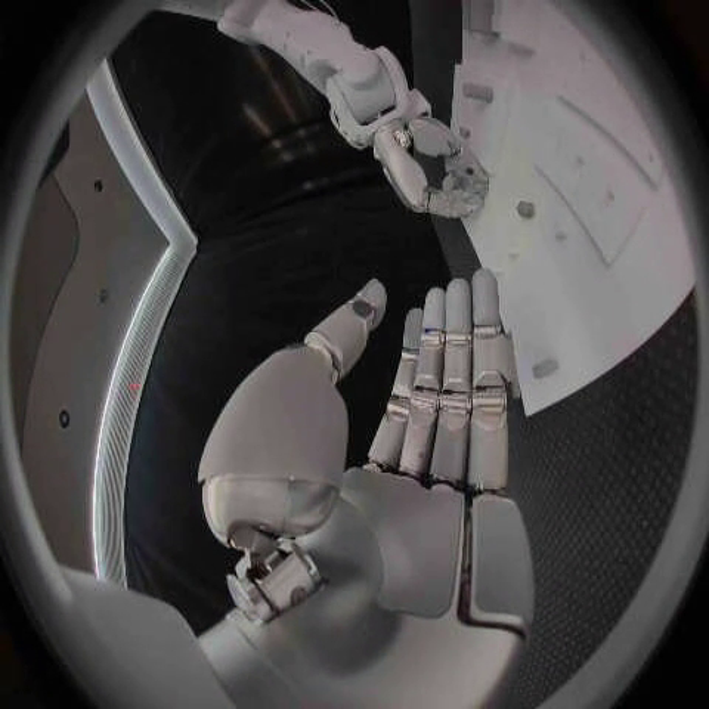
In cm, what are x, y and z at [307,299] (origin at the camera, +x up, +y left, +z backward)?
(20.4, 22.4, -87.5)

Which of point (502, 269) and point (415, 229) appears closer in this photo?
point (502, 269)

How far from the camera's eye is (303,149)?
0.97m

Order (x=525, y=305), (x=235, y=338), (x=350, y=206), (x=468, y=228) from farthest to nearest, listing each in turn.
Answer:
(x=350, y=206) > (x=235, y=338) > (x=468, y=228) > (x=525, y=305)

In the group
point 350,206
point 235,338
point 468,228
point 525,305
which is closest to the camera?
point 525,305

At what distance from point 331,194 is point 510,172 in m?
1.37

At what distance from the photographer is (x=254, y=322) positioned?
0.87 m

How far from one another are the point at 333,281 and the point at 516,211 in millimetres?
797

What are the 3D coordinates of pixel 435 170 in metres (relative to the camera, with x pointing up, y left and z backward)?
(0.391, -0.203, -0.423)

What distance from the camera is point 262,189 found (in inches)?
44.67

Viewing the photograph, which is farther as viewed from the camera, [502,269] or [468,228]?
[468,228]

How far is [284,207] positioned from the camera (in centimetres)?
128.2

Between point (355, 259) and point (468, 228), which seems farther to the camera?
point (355, 259)

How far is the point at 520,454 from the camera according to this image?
216mm

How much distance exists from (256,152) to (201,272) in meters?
0.77

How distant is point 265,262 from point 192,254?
847 millimetres

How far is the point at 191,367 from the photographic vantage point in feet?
2.74

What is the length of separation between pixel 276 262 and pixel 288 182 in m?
0.55

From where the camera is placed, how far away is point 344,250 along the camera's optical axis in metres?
0.97

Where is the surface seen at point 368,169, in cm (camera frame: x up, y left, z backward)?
(98.9, -7.0, -111.4)

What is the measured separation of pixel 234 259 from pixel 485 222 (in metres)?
1.39

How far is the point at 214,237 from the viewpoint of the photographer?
132.8 cm

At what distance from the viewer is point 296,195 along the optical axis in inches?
48.32
